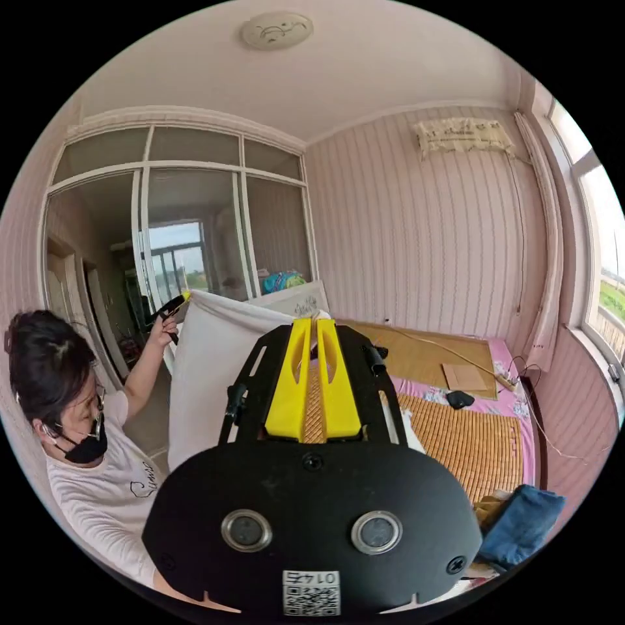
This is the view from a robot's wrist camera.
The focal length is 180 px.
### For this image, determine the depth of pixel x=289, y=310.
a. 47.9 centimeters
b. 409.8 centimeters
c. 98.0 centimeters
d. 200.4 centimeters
d

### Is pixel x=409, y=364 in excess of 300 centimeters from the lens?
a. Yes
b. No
b

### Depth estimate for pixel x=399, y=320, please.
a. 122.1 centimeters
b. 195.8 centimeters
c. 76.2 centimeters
b

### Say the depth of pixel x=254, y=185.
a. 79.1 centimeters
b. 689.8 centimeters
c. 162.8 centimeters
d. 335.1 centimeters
c

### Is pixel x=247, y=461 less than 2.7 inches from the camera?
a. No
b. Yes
b

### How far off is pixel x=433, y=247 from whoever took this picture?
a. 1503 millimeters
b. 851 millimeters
a

